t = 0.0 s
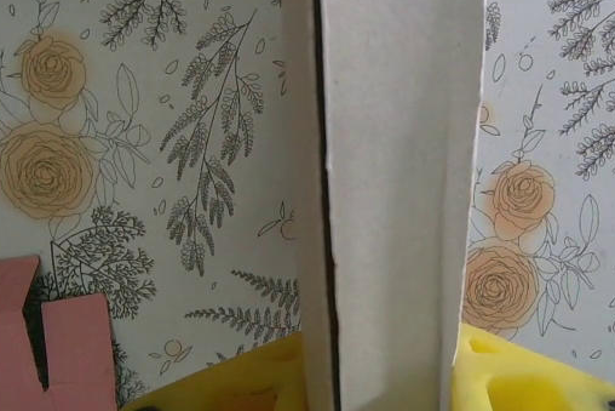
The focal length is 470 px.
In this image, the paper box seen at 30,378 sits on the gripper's left.
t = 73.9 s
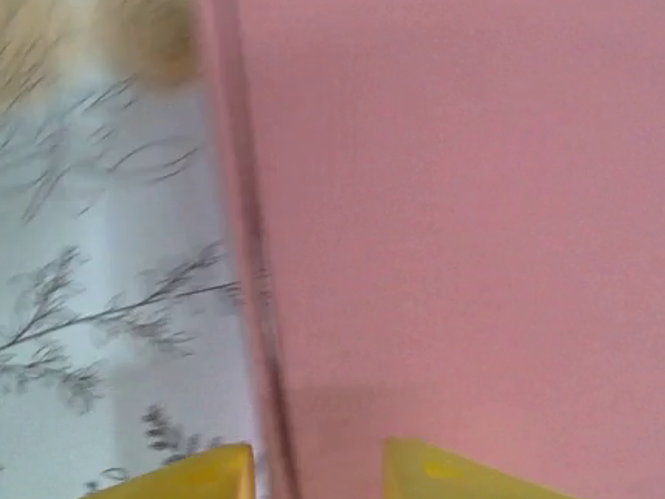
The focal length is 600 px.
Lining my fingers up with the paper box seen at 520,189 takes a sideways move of 4.4 cm right.
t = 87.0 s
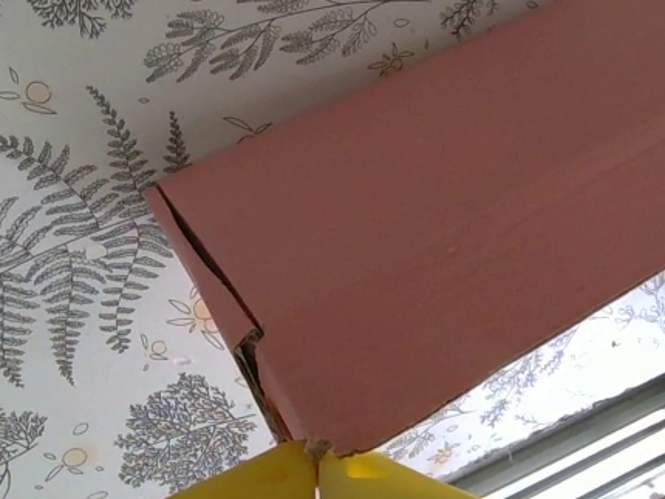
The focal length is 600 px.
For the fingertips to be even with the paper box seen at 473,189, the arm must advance 5.0 cm.
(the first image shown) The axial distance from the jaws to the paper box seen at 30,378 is 6.4 cm.
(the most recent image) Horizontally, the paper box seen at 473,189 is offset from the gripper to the right.
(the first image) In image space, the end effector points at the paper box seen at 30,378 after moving down.
